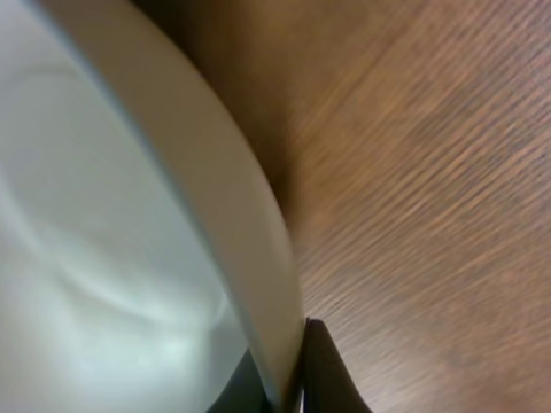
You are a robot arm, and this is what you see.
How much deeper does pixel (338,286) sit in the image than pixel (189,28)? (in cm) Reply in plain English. By about 2.5 centimeters.
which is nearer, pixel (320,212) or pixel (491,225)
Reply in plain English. Pixel (491,225), I think.
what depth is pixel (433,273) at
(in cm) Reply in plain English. I'd say 13.4 centimeters.
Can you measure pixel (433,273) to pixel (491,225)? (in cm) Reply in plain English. About 2.7 centimeters, straight-line.
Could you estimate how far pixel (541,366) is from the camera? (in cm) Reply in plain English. Estimated at 13.3 centimeters.
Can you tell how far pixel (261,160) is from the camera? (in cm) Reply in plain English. I'd estimate 14.0 centimeters.
